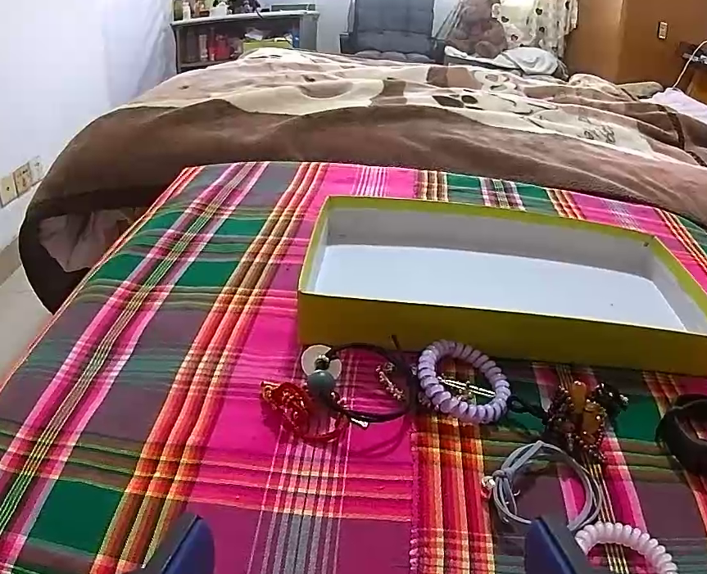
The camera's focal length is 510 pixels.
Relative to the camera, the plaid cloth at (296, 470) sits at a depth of 0.21 metres.
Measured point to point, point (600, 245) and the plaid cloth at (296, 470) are 0.32 metres apart.
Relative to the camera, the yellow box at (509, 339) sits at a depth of 0.27 metres.
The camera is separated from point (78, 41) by 1.65 metres.
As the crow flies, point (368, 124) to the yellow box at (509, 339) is 0.74 metres.
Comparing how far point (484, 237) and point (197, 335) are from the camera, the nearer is point (197, 335).
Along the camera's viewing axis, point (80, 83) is 1.73 metres out.
